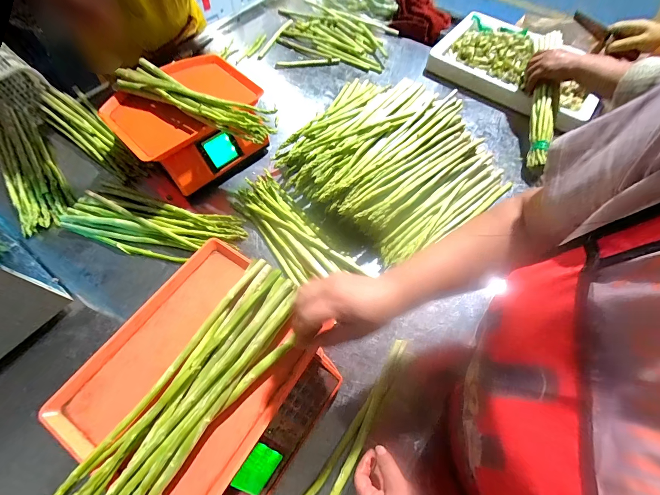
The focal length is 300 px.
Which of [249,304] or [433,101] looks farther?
[433,101]

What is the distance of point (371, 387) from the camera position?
495 millimetres

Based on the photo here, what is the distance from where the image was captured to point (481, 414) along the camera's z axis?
259 millimetres

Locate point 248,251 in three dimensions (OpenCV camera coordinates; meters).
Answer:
(-0.164, 0.007, 0.611)

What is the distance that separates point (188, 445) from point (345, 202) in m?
0.424

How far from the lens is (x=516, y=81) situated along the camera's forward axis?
816mm

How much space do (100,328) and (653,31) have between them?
137.4 cm

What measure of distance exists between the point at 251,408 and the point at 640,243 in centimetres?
40.5

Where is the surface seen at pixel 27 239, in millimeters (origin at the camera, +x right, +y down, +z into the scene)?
(-611, -16, 610)

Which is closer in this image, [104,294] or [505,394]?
[505,394]

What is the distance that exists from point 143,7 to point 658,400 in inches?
43.74

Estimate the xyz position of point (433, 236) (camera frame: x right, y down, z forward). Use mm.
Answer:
(211, -23, 619)

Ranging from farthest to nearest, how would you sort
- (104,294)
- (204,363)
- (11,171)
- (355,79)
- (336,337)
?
1. (355,79)
2. (11,171)
3. (104,294)
4. (204,363)
5. (336,337)

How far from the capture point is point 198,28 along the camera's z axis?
37.18 inches

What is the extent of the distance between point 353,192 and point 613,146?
14.62 inches

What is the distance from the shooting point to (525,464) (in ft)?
0.653

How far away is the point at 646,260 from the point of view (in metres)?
0.187

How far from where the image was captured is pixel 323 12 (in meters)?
1.040

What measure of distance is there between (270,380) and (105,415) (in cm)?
20.2

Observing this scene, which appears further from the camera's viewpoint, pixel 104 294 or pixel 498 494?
pixel 104 294

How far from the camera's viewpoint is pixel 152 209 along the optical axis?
24.72 inches

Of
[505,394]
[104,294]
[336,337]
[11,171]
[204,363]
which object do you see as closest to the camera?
[505,394]

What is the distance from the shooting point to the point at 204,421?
33.9cm
